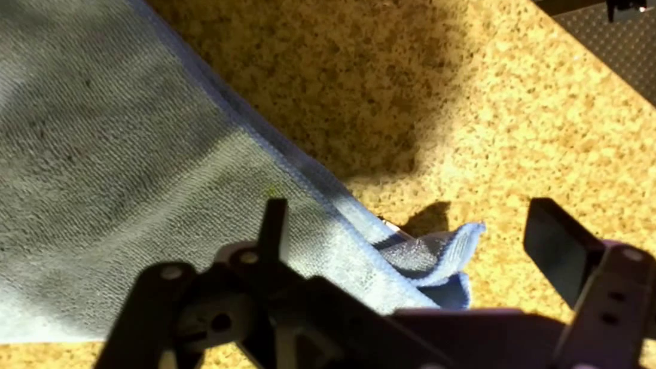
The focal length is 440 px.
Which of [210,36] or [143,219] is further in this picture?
[210,36]

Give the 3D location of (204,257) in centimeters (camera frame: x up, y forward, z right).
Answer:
(-3.7, 22.2, -6.2)

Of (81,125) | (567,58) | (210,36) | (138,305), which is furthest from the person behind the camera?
(567,58)

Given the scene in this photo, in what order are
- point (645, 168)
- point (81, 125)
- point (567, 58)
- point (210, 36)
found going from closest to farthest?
point (81, 125)
point (210, 36)
point (567, 58)
point (645, 168)

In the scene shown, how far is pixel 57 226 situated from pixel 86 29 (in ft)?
0.310

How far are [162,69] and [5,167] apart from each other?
0.087 meters

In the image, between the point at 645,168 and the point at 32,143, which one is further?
the point at 645,168

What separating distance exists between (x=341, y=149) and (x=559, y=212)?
133 mm

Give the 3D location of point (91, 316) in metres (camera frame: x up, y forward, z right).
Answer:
(-0.069, 0.233, -0.124)

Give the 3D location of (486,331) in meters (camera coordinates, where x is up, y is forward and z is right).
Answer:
(-0.030, 0.091, 0.033)

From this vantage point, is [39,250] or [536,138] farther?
[536,138]

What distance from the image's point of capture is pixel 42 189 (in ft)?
0.681

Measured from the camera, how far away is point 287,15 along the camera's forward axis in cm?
23.3

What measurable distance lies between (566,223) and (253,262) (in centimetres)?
9.7

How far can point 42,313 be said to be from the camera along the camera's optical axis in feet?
0.755

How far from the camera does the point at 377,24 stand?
0.239 m

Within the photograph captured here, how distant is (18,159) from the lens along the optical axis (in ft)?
0.673

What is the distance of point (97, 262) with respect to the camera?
21.7 cm

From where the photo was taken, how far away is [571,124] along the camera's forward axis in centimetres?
26.4

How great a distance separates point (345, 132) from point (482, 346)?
17.7cm

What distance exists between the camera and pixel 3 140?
0.205 m

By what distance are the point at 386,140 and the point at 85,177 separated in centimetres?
15.7

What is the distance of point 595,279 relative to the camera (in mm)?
99
